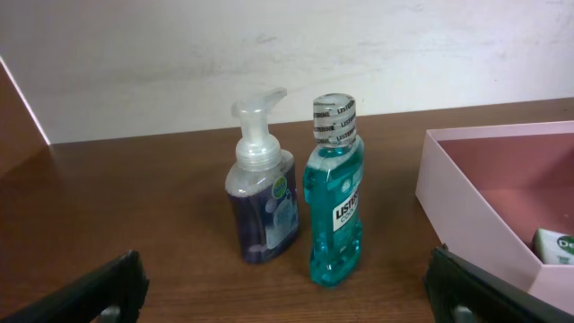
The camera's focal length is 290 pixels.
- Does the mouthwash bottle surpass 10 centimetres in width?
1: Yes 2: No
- 2
